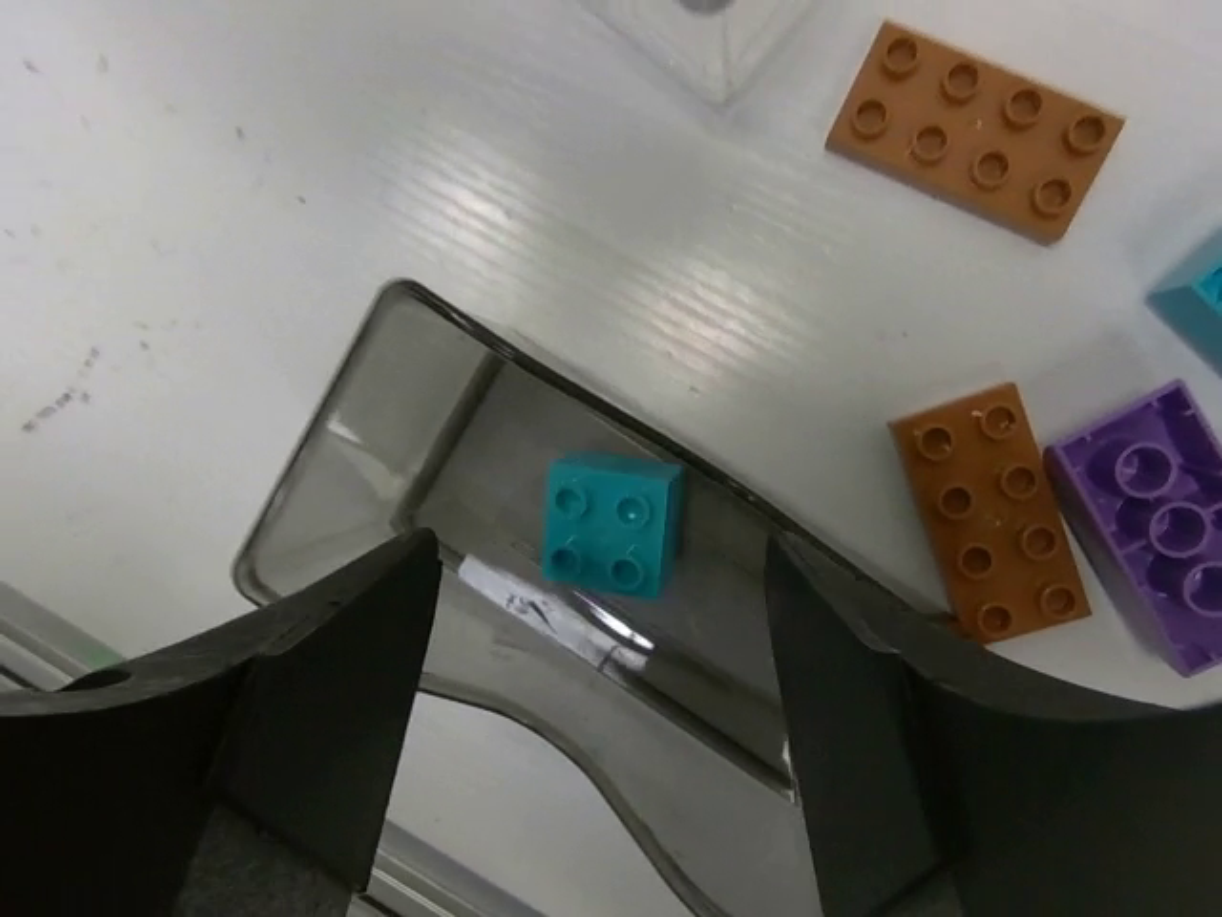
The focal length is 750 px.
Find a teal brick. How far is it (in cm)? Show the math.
Position in the image: (613, 505)
Endpoints: (547, 518), (678, 531)
Size in pixels = sqrt((678 - 547)^2 + (531 - 518)^2) = 132 px
True size ≈ 3.4 cm
Depth = focal length * true size / size in pixels = 750 * 3.4 / 132 = 19.3 cm
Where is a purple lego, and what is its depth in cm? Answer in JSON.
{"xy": [1135, 476], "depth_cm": 17.4}
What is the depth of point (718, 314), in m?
0.206
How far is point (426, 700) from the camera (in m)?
0.230
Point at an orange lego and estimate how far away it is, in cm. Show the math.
Position in the image: (999, 144)
Endpoints: (856, 81), (1090, 184)
Size in pixels = sqrt((1090 - 856)^2 + (184 - 81)^2) = 256 px
True size ≈ 6.2 cm
Depth = focal length * true size / size in pixels = 750 * 6.2 / 256 = 18.2 cm
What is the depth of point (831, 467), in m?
0.204
